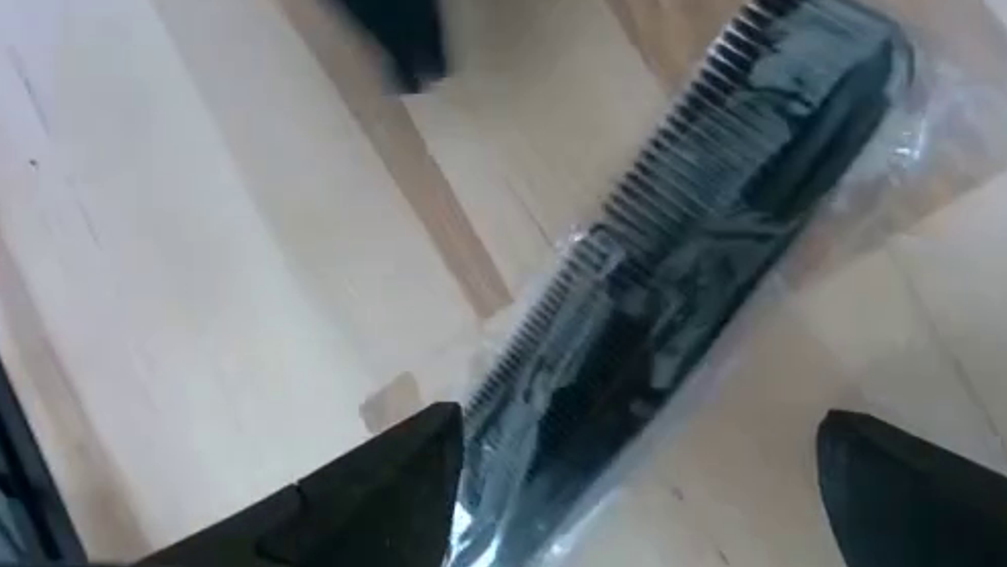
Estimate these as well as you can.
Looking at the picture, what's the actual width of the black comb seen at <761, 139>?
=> The black comb seen at <761, 139>: about 3.0 cm.
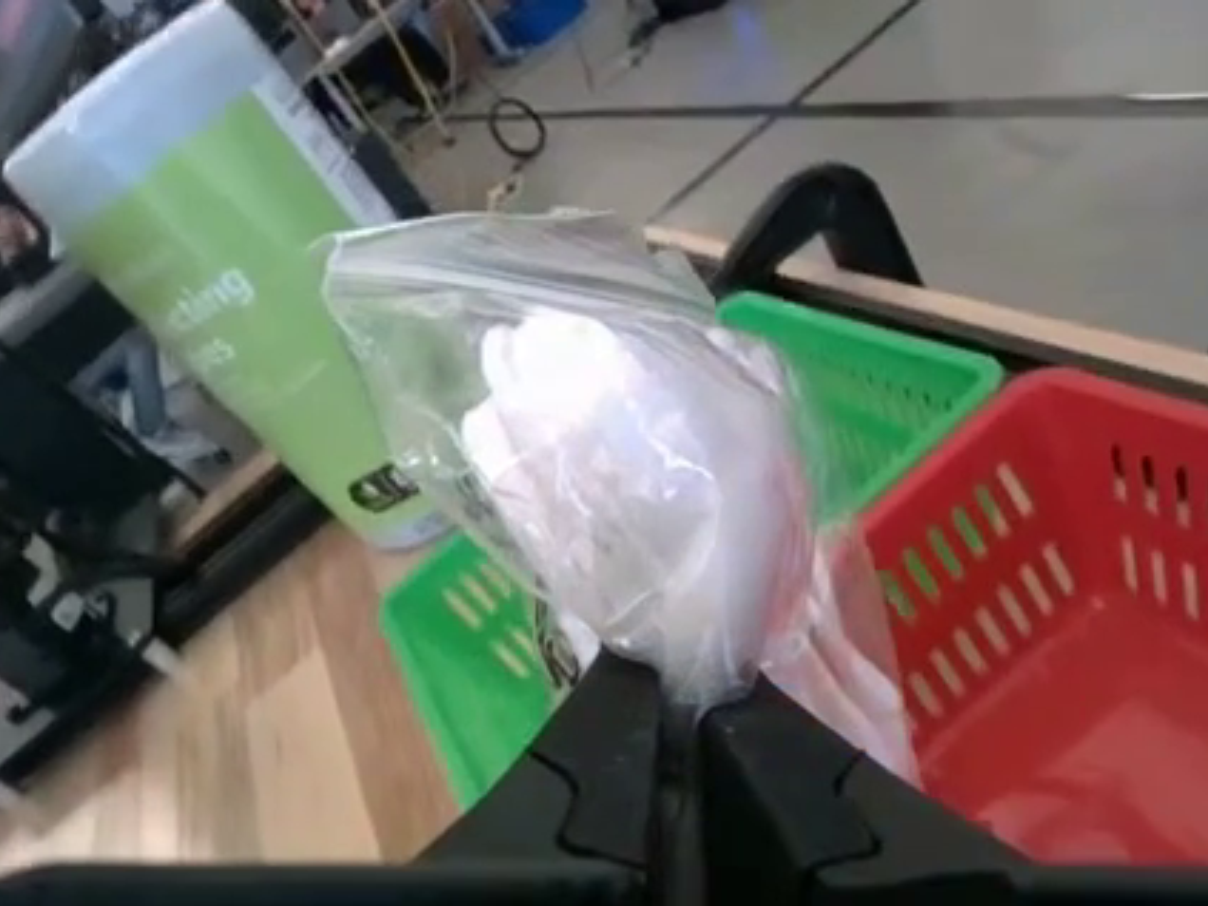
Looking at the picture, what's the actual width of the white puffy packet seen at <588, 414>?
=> The white puffy packet seen at <588, 414>: about 4.0 cm.
